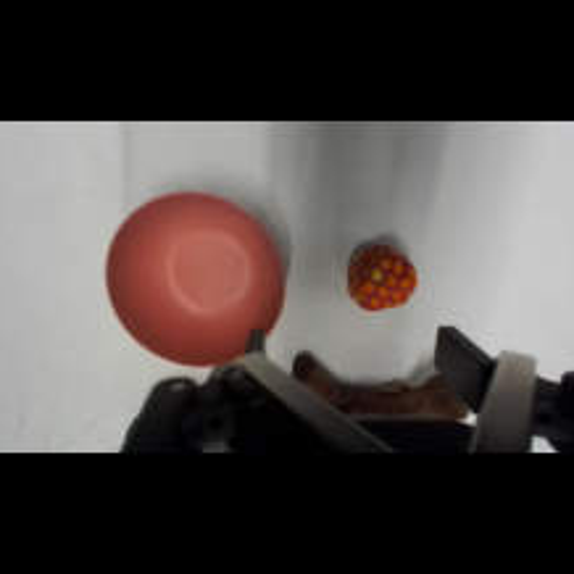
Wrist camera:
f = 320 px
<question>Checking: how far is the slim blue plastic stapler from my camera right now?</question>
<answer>I don't see any slim blue plastic stapler in this image.</answer>
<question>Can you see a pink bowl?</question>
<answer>Yes.</answer>
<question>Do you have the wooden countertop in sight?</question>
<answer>No.</answer>
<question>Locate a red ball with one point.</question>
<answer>x=383, y=277</answer>
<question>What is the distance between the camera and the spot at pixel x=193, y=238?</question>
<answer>Around 34.9 cm.</answer>
